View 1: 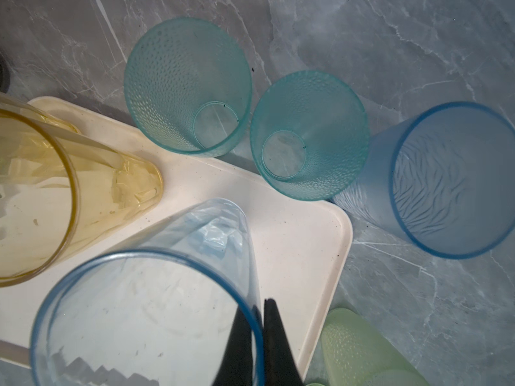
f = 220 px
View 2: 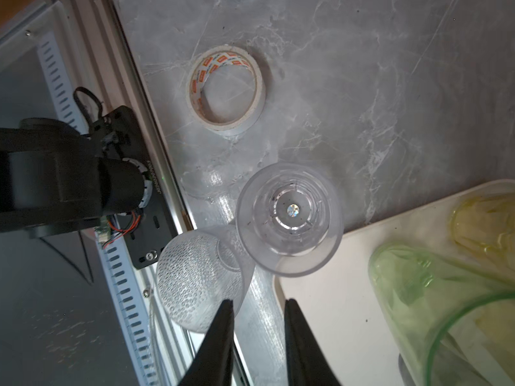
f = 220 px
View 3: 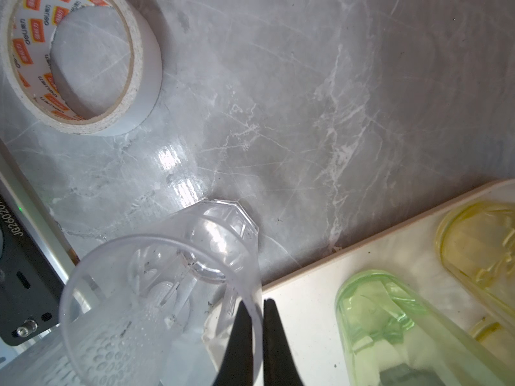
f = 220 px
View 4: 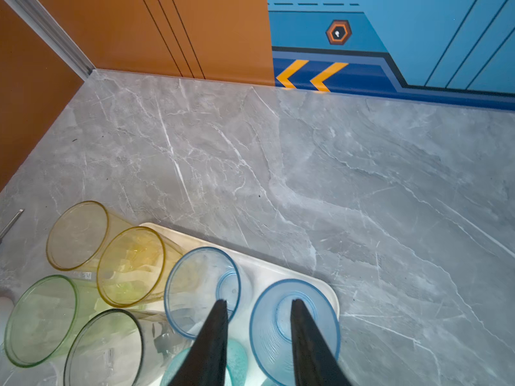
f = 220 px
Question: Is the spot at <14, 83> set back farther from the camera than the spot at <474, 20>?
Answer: Yes.

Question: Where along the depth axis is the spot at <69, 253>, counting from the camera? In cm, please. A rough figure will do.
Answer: 28 centimeters.

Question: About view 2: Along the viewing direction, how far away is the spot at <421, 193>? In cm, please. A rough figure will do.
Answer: 23 centimeters.

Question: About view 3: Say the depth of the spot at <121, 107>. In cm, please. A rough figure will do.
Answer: 14 centimeters.

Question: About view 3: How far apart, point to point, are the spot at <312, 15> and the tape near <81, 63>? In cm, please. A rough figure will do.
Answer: 17 centimeters.

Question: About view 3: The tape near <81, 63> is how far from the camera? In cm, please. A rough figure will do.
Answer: 16 centimeters.

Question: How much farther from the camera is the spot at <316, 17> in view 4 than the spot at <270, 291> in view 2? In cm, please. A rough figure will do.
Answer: 12 centimeters.

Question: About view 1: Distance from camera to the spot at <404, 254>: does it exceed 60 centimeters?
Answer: No.

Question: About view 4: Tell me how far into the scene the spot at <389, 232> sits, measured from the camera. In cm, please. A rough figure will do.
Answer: 35 centimeters.

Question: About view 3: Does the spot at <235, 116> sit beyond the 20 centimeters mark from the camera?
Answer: No.

